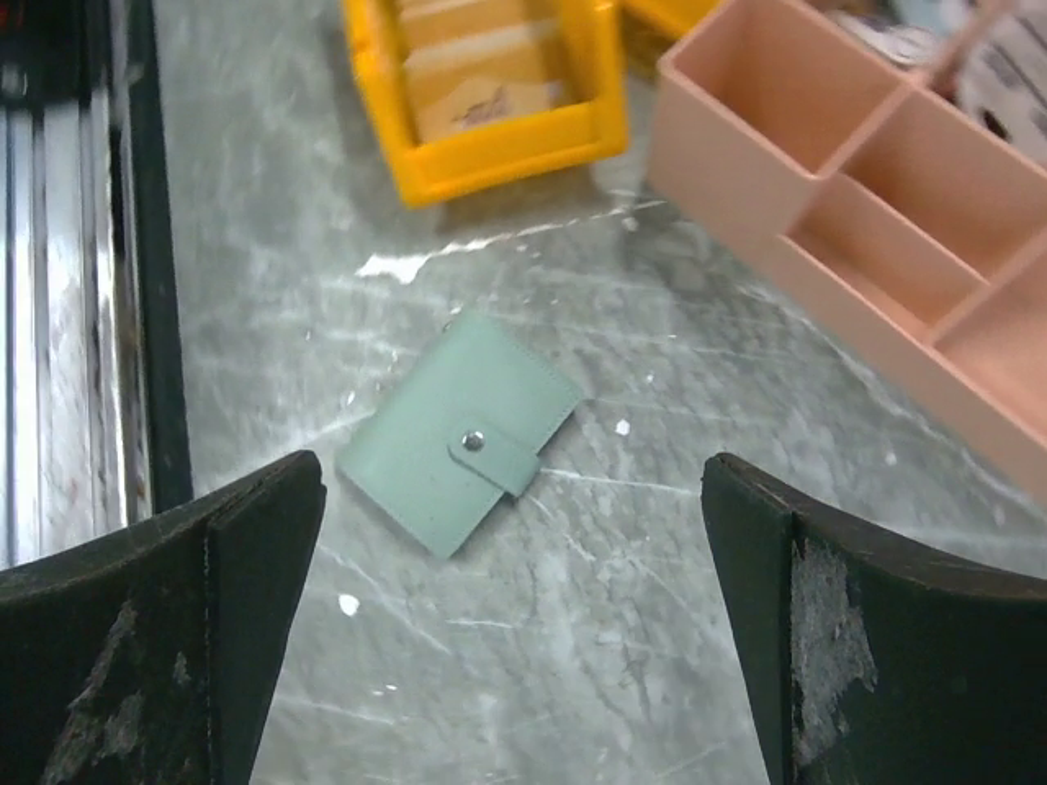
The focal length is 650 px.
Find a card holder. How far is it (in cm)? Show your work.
Location: (455, 437)
Edges: (391, 517), (534, 353)
Apparent size = √((534 − 391)² + (517 − 353)²) = 218 px
True size ≈ 10.6 cm
Depth = focal length × true size ÷ apparent size = 650 × 10.6 ÷ 218 = 31.6 cm
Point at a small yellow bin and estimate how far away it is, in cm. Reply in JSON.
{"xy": [583, 131], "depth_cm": 32.1}
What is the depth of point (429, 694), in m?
0.298
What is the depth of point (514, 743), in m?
0.292
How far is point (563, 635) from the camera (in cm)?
30.2
